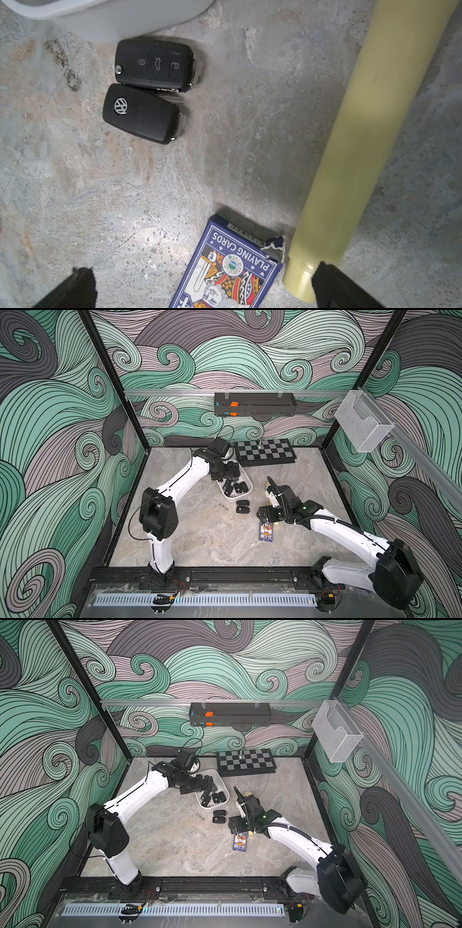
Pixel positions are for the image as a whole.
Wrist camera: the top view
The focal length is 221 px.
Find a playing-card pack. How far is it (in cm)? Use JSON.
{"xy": [223, 287], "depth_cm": 16.7}
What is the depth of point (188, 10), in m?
0.170
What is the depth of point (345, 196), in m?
0.142
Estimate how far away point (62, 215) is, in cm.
22.2
